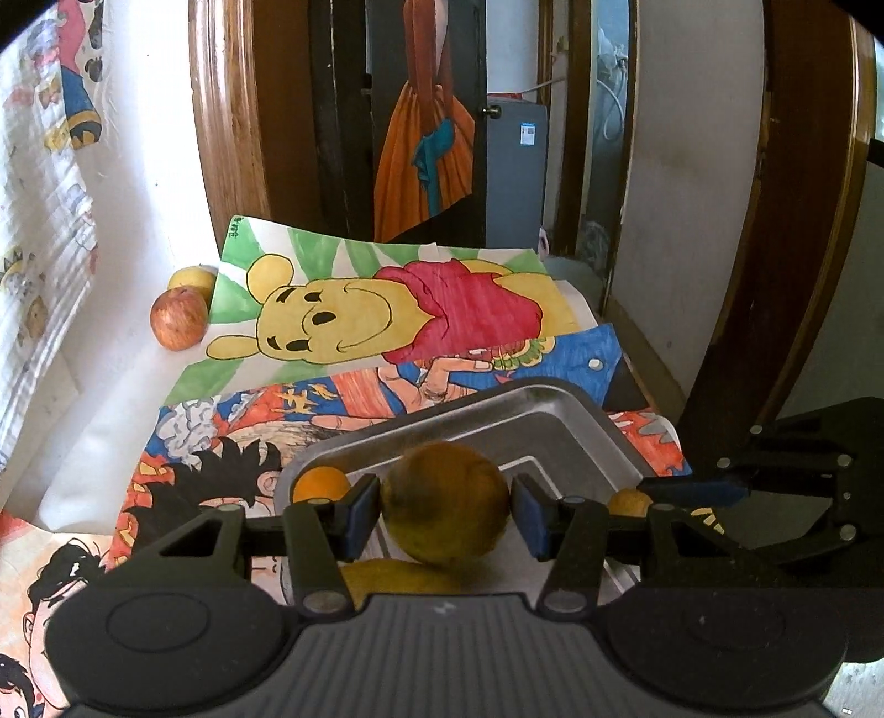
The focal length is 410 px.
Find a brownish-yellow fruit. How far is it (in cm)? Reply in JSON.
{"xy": [443, 495], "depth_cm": 13.9}
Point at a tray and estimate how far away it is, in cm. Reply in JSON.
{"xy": [545, 429], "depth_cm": 25.5}
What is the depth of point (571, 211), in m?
2.111
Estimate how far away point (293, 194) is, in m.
0.469
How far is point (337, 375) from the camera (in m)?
0.293
